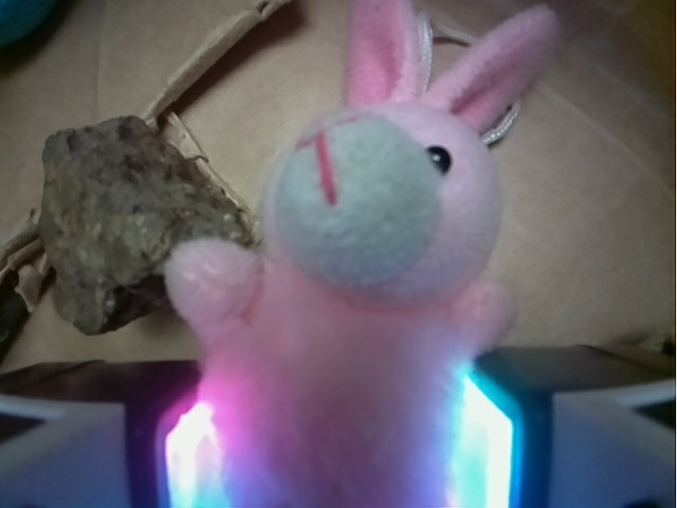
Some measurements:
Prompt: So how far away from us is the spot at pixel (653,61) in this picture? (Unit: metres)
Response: 0.063 m

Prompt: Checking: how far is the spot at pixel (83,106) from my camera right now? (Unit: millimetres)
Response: 82 mm

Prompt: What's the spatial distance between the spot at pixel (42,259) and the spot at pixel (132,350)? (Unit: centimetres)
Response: 2.9 cm

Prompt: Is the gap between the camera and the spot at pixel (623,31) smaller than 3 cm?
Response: No

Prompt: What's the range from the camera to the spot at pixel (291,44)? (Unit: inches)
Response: 3.0 in

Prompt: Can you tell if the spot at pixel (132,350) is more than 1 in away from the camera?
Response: Yes

